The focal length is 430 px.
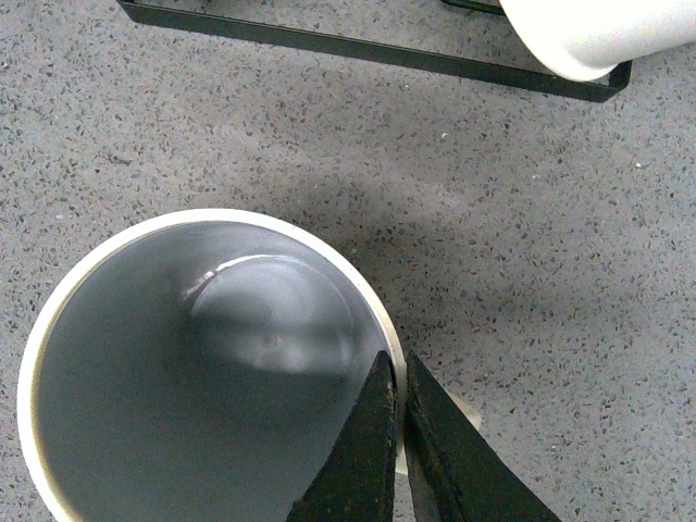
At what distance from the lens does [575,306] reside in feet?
0.635

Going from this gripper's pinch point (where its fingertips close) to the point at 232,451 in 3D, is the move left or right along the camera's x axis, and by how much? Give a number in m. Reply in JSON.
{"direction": "left", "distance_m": 0.045}

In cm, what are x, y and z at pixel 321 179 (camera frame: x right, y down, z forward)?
(-1.2, -3.8, 19.3)

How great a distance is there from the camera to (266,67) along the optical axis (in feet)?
0.639

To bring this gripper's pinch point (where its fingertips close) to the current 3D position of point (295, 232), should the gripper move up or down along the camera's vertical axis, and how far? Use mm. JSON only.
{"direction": "up", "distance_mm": 30}

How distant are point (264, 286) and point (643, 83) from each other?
198 mm

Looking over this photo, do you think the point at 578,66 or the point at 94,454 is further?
the point at 578,66

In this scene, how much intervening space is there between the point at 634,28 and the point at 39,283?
0.753ft

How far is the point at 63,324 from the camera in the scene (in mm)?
92

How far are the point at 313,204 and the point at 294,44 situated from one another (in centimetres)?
7.3

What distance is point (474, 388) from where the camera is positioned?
0.622 ft

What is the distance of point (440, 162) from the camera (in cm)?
19.5

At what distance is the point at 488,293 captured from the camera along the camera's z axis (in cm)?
19.2

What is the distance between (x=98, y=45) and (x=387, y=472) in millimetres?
217

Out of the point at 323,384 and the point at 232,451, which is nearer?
the point at 232,451

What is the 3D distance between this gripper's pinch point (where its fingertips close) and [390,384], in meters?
0.014

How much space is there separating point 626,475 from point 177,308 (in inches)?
7.97

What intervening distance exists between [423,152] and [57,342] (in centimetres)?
15.6

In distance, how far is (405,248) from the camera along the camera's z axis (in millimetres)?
192

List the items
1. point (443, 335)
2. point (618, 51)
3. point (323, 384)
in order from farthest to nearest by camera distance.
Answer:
point (443, 335)
point (323, 384)
point (618, 51)

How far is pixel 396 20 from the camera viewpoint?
19.5 centimetres

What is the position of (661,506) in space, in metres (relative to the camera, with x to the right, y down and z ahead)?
(0.138, 0.106, 0.189)

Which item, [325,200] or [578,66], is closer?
[578,66]

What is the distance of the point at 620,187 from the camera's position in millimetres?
198

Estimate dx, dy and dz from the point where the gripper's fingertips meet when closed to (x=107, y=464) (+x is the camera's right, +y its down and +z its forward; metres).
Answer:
(-0.064, 0.024, 0.000)

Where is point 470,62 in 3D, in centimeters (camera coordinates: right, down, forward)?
(5.3, -8.8, 18.6)

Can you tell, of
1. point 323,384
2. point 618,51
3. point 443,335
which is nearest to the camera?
point 618,51
